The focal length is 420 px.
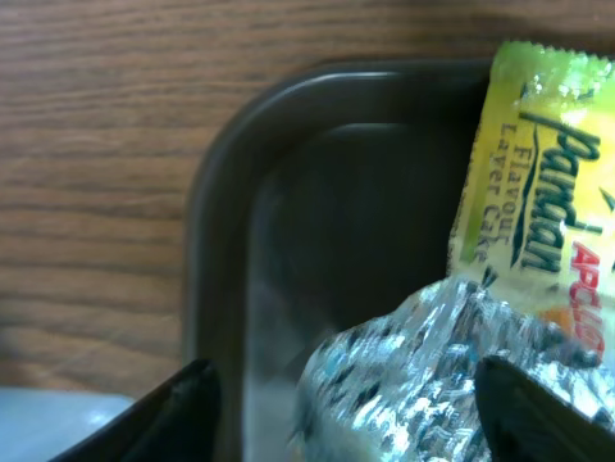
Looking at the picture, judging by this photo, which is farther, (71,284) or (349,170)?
(71,284)

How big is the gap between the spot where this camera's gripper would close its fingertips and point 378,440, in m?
0.022

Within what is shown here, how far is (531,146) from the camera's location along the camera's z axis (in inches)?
3.97

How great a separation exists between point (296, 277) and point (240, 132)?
0.048 m

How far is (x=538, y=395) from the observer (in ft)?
0.222

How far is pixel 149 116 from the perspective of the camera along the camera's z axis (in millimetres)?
148

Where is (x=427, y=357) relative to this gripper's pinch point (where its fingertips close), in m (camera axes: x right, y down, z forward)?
(0.023, -0.001, 0.011)

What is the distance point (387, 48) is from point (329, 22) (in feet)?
0.069

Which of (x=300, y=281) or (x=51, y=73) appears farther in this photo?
(x=51, y=73)

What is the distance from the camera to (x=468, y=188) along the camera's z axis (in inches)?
4.26

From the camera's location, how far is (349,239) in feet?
0.423

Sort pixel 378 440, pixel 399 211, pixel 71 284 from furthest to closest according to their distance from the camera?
1. pixel 71 284
2. pixel 399 211
3. pixel 378 440

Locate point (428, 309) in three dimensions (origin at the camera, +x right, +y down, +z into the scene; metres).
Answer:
(0.032, 0.021, 0.107)

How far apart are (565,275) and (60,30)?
0.185 m

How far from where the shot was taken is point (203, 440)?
8.8 cm

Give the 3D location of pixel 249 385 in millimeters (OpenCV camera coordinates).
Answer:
(-18, 49, 134)

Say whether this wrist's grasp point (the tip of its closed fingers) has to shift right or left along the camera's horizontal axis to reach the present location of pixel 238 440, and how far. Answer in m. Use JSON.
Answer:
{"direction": "left", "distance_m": 0.030}

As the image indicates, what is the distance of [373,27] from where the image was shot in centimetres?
13.1

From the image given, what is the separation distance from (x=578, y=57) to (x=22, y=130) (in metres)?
0.181

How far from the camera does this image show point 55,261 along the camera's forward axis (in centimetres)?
15.4

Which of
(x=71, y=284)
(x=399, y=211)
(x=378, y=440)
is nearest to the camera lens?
(x=378, y=440)

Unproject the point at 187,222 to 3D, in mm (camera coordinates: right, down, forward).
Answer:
(-38, -3, 138)

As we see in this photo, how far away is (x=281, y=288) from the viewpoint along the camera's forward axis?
0.133 metres

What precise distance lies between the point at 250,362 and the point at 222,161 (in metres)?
0.064

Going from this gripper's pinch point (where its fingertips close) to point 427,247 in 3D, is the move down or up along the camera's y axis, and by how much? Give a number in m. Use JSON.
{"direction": "up", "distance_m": 0.029}

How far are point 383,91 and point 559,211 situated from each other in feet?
0.201

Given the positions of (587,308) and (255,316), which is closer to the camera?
(587,308)
